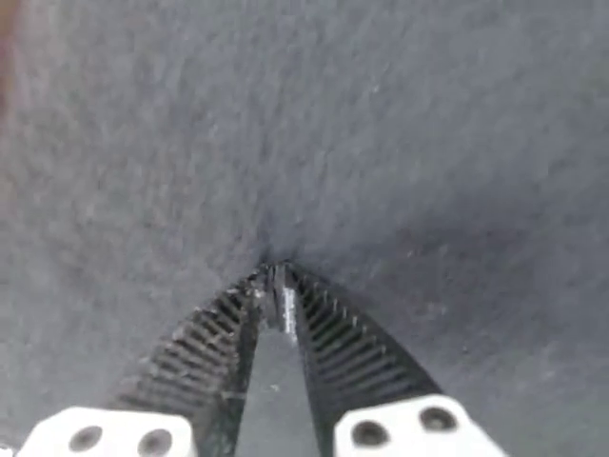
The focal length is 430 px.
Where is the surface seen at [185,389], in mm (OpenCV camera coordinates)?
(-22, 33, 85)

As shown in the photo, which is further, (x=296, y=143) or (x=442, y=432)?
(x=296, y=143)

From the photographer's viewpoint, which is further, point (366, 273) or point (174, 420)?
point (366, 273)

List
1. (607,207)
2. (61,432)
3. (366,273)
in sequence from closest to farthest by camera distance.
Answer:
1. (61,432)
2. (607,207)
3. (366,273)

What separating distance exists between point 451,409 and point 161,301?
0.091 metres

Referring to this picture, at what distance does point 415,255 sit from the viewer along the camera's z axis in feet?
0.383

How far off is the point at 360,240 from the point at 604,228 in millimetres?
58

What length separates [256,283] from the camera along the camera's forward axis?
4.57 inches

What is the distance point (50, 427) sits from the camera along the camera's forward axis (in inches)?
2.88

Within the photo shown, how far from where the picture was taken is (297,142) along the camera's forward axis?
4.20 inches

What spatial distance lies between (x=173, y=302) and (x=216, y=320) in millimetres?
36

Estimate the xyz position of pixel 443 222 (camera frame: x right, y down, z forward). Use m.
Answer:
(0.037, 0.000, 0.111)

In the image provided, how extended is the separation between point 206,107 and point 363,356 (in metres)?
0.068

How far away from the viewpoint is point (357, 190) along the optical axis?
0.364 ft

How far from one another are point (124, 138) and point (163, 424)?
6.8 centimetres

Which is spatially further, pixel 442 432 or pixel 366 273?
pixel 366 273

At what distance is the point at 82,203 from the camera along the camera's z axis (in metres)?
0.119

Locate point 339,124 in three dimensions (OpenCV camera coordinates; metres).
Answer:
(0.010, -0.023, 0.103)

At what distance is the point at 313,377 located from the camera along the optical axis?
8.8 centimetres

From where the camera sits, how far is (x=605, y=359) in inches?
4.79

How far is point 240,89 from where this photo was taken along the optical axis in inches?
3.99

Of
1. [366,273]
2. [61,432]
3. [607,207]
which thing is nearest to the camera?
[61,432]
